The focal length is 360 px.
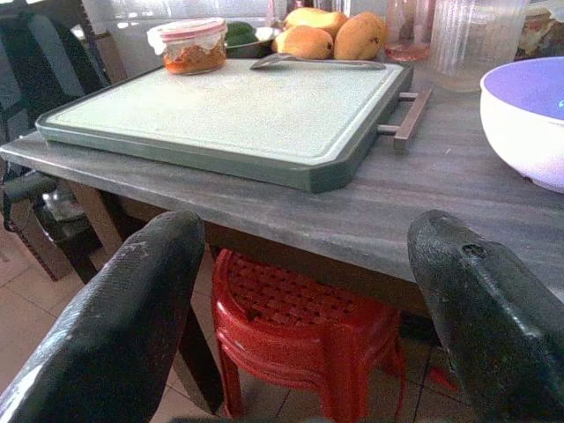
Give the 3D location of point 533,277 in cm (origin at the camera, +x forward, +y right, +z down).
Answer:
(6.7, 4.7, 1.2)

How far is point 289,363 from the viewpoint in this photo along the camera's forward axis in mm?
501

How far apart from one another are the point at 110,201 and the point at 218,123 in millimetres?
194

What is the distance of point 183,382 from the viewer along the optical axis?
2.721 feet

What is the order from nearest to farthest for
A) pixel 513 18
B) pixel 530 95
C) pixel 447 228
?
pixel 447 228 < pixel 530 95 < pixel 513 18

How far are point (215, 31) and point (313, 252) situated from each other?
40.0cm

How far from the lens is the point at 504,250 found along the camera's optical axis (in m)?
0.073

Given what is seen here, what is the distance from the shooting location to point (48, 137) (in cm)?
41.9

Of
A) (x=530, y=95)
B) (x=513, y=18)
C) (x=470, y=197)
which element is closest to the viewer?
(x=470, y=197)

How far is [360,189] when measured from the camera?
0.914 ft

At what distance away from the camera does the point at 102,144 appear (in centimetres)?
37.4

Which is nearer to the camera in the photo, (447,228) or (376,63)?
(447,228)

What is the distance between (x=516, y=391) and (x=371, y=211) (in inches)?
7.86

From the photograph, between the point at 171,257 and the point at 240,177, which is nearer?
the point at 171,257

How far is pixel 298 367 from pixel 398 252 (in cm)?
34.3

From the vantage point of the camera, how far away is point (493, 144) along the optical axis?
25.1 cm

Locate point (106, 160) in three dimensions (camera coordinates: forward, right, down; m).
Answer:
(0.365, -0.181, -0.052)

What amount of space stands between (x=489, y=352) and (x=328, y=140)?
0.836 ft

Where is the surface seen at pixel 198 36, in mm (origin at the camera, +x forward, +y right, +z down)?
(497, -119, -243)

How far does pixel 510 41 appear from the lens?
39.4 centimetres

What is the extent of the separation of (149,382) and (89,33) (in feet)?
3.939

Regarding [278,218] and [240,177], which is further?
[240,177]

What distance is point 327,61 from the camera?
0.498m
